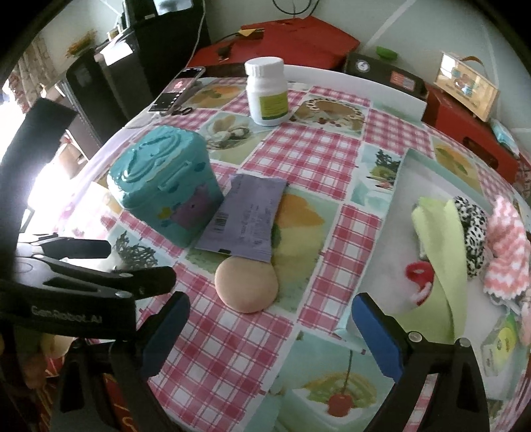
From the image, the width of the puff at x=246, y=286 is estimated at 52 millimetres.
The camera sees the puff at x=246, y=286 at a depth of 152 millimetres.
